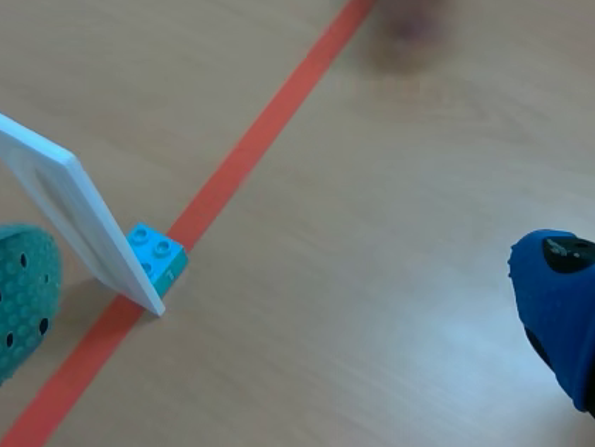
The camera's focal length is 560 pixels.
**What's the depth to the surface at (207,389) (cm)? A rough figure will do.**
Approximately 31 centimetres.

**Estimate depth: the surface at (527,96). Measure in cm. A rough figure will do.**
Approximately 40 centimetres.

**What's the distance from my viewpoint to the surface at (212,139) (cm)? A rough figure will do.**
Approximately 39 centimetres.

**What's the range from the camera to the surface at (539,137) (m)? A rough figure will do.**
Approximately 0.38 metres.

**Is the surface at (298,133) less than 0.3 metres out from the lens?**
No.

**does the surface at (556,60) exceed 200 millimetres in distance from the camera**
Yes.

